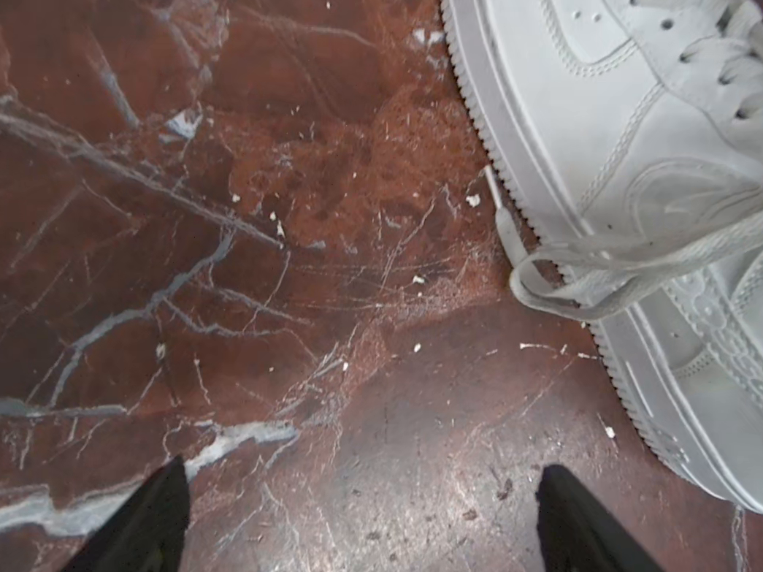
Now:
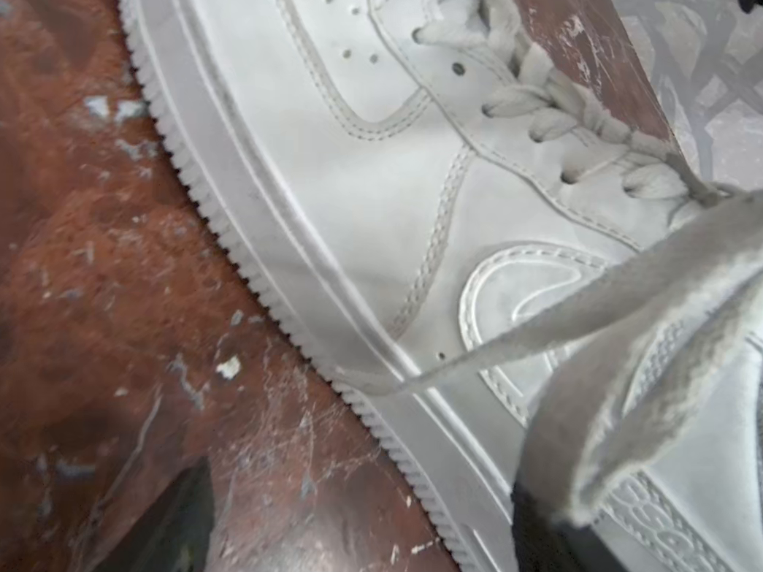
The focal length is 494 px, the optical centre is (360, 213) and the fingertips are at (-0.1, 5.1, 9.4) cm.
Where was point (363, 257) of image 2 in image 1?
[566, 154]
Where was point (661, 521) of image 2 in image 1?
[754, 371]
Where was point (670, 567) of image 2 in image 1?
[760, 409]
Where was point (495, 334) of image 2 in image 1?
[650, 219]
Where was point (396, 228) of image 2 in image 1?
[592, 137]
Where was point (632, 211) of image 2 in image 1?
out of view
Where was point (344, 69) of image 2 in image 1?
[574, 26]
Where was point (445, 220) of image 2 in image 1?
[629, 136]
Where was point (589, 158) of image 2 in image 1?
out of view
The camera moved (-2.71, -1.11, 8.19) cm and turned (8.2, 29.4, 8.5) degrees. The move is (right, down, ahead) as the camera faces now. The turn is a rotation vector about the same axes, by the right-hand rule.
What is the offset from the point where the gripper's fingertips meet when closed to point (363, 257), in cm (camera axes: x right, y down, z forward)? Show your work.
Same point in image 1: (566, 154)
Lens distortion: small
Corrected for the turn = (566, 154) rotated by (-8.2, -29.4, -8.5) degrees = (296, 219)
Shift in x = 296 - 363 = -67 px
Pixels from centre = 296 - 360 = -64 px
Depth = (focal length * move right - pixels from centre * move ahead) / shift = (494 * (-2.71) - (-64) * 8.19) / (-67) = (-1338.74 - (-524.16)) / (-67) = -814.58 / (-67) = 12.2 cm
Right of the camera = (x - centre x) * depth / focal length = (363 - 360) * 12.2 / 494 = 0.1 cm
Down from the camera = (y - centre y) * depth / focal length = (257 - 213) * 12.2 / 494 = 1.1 cm
Offset = (right, down, depth) - fingertips = (0.1, 1.1, 12.2) - (-0.1, 5.1, 9.4) = (0.2, -4.0, 2.8) cm
Would closing now pinch that exact spot? no
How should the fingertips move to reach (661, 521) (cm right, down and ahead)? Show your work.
Same point in image 1: (754, 371)
Lens distortion: small
Corrected for the turn = (754, 371) rotated by (-8.2, -29.4, -8.5) degrees = (467, 375)
Shift in x = 467 - 661 = -194 px
Pixels from centre = 467 - 360 = 107 px
Depth = (focal length * move right - pixels from centre * move ahead) / shift = (494 * (-2.71) - 107 * 8.19) / (-194) = (-1338.74 - 876.33) / (-194) = -2215.07 / (-194) = 11.4 cm
Right of the camera ≈ 7.0 cm
Down from the camera ≈ 6.7 cm
Offset = (right, down, depth) - fingertips = (7.0, 6.7, 11.4) - (-0.1, 5.1, 9.4) = (7.1, 1.6, 2.0) cm
Would closing now pinch that exact spot? no
